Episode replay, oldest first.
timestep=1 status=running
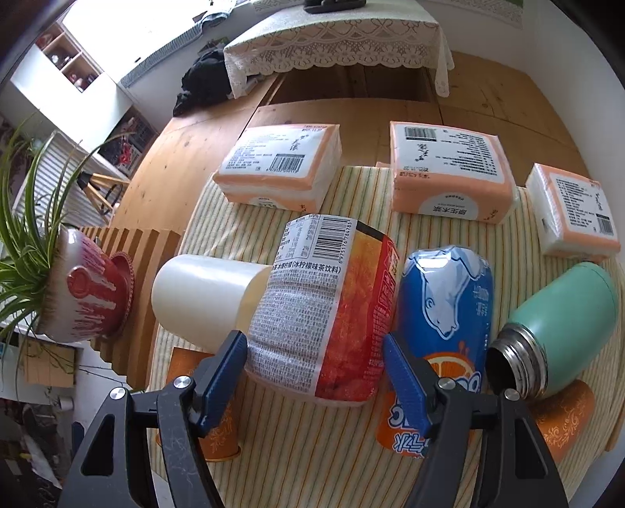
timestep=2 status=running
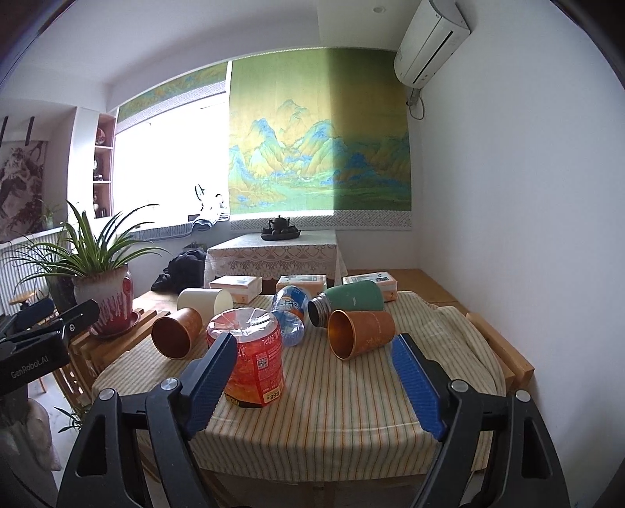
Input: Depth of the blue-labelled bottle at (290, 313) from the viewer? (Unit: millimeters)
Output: 357mm
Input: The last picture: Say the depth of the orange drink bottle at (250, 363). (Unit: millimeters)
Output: 221mm
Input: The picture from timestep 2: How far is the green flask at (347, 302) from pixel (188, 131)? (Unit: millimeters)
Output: 2404mm
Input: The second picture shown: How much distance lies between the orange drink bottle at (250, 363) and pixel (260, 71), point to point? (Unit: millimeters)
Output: 2235mm
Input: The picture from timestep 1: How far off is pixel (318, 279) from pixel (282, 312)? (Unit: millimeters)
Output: 24mm
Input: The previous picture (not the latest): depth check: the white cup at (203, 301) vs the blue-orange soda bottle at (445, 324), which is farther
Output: the white cup
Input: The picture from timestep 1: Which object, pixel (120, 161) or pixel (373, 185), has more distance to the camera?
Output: pixel (120, 161)
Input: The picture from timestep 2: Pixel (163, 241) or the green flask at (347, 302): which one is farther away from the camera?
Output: pixel (163, 241)
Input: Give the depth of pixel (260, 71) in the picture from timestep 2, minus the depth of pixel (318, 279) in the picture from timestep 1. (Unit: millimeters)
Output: 1380mm
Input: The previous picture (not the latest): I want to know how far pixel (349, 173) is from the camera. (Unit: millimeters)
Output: 228mm
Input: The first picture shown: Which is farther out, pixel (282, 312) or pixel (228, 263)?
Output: pixel (228, 263)
